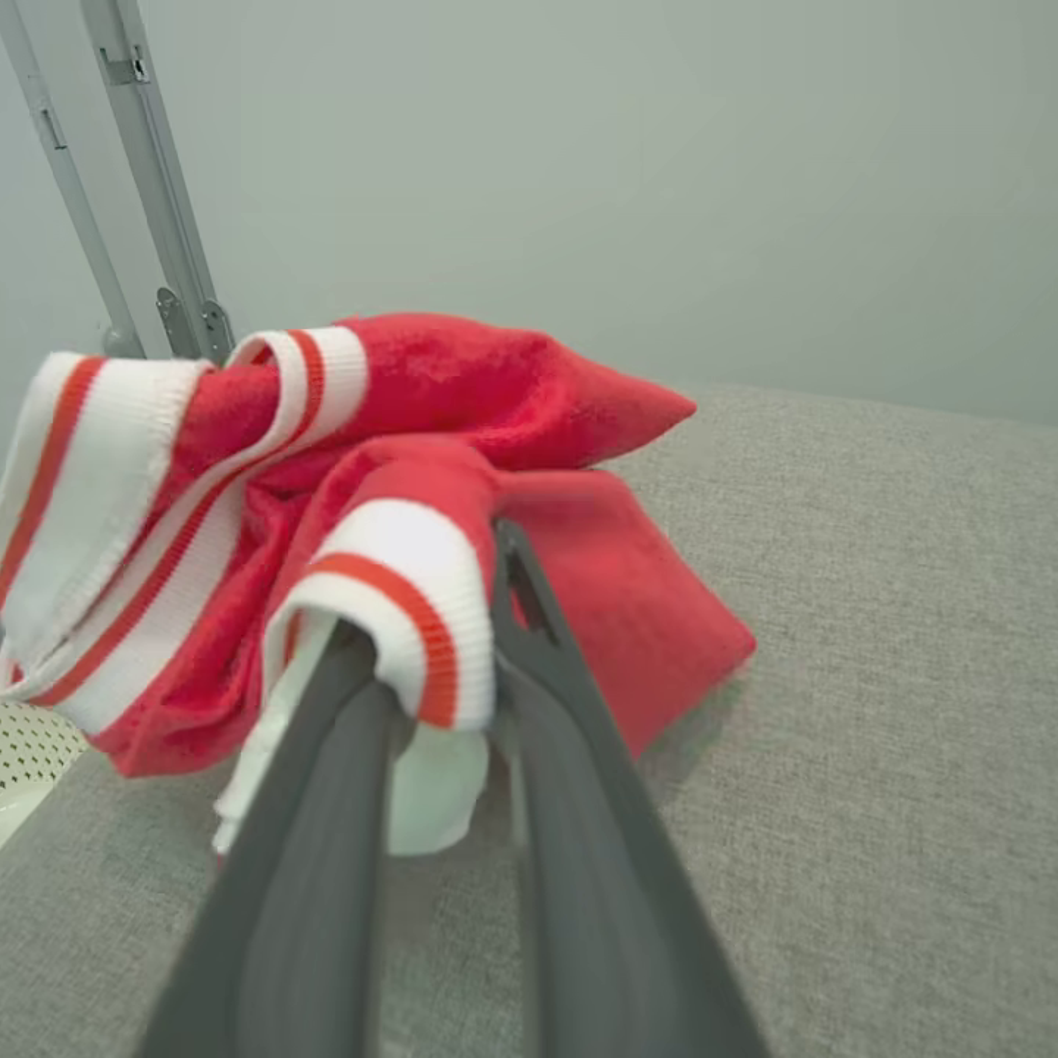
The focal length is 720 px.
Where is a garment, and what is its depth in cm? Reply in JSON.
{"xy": [256, 501], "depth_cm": 14.0}
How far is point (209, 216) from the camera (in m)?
0.796
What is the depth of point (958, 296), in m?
0.531
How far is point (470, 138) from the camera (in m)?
0.624
